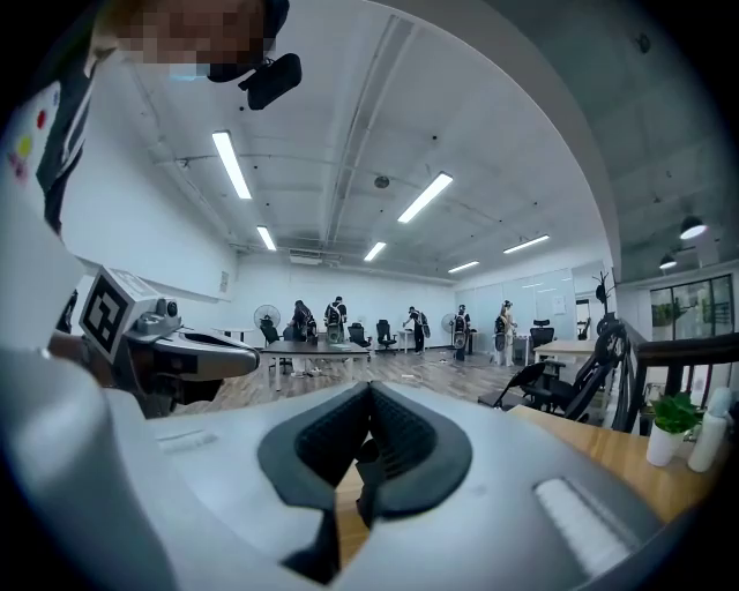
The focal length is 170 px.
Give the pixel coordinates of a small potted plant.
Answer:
(670,424)

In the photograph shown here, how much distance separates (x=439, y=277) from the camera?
6.518 m

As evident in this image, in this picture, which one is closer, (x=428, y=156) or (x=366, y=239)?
(x=428, y=156)

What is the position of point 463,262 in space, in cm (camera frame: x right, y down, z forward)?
(362.4, -123.4, 623.3)

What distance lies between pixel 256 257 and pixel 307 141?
14.421 feet

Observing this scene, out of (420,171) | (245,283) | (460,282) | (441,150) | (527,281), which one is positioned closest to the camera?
(441,150)

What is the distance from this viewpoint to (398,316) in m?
6.144

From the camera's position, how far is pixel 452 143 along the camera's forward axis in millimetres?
2006

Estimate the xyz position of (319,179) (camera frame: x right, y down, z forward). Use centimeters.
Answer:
(-90.8, -206.4, 273.6)

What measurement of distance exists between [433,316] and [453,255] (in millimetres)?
2480

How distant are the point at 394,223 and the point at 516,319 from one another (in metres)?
4.560

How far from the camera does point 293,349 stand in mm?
1938

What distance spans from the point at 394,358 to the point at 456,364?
1.801 meters

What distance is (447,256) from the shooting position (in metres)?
6.409

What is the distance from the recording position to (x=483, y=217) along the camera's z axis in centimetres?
382.4

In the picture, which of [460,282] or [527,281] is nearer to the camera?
[527,281]

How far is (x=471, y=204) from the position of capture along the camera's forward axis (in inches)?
134.85

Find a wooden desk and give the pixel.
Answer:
(611, 456)

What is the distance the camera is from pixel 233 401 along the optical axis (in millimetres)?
1751
